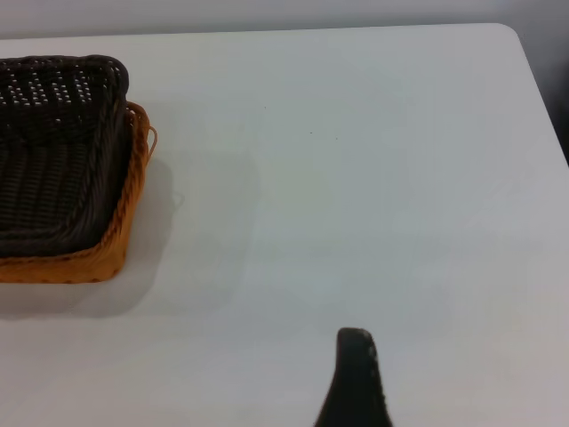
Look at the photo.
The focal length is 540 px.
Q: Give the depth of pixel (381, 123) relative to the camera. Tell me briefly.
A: The camera sees pixel (381, 123) at a depth of 633 mm.
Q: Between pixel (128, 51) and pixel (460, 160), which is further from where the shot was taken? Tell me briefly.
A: Checking pixel (460, 160) against pixel (128, 51), the farther from the camera turns out to be pixel (128, 51).
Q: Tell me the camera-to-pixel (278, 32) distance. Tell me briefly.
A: Pixel (278, 32) lies at roughly 729 mm from the camera.
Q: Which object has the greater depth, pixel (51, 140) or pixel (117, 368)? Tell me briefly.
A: Ranking pixel (51, 140) and pixel (117, 368) by depth, the farther comes out as pixel (51, 140).
